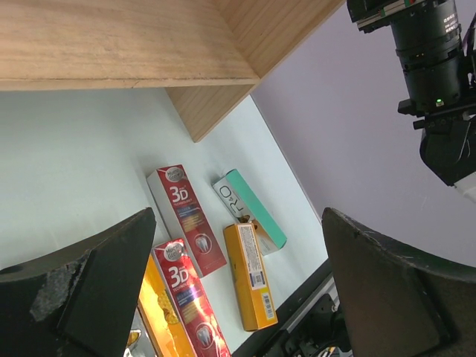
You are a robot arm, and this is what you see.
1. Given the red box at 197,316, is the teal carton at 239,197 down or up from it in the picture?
Up.
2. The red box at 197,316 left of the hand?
Yes.
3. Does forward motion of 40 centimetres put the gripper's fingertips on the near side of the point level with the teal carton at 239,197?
No.
